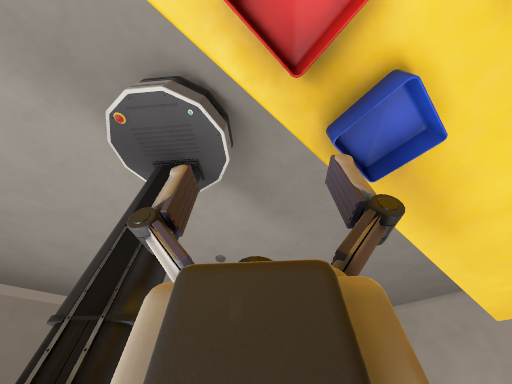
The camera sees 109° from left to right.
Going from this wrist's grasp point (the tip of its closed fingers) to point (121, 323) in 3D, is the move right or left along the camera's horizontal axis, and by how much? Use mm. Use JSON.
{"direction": "left", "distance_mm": 323}

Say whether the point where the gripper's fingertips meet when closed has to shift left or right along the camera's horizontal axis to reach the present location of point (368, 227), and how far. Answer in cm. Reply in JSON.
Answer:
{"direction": "right", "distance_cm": 4.6}

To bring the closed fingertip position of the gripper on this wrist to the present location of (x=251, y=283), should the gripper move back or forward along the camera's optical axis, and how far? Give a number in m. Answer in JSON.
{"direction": "back", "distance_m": 0.102}

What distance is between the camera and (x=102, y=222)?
1678mm

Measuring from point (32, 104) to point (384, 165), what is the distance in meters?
1.624

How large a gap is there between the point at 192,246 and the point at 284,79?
78.01 inches

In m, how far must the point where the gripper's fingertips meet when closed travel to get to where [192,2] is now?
0.229

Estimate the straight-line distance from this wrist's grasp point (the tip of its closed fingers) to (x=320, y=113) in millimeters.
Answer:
219

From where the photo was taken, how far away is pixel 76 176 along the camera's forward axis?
51.87 inches

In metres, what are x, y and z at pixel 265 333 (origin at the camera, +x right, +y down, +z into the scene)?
(0.001, 0.021, 0.028)

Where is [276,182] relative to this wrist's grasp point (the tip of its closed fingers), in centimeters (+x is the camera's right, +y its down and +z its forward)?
(14.8, -5.6, 122.0)

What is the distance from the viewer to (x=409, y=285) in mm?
2685

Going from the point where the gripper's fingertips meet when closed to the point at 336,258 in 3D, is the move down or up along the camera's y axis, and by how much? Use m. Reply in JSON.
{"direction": "down", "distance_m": 0.042}

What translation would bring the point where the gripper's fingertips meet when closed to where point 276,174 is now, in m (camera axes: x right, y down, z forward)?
(0.142, -0.110, 1.170)

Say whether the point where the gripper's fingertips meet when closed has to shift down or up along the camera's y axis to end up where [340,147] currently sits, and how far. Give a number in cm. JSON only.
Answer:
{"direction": "up", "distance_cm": 6.1}

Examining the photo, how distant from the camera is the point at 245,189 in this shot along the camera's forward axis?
4.604ft

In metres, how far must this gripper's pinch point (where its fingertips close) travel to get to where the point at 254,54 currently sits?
0.199

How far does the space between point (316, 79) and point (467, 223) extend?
0.579 meters

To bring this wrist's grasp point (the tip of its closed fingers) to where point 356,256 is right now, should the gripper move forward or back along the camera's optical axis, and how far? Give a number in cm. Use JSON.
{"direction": "back", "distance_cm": 6.0}

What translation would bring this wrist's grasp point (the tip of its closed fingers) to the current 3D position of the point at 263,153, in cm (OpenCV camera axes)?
(4.5, -23.5, 105.5)
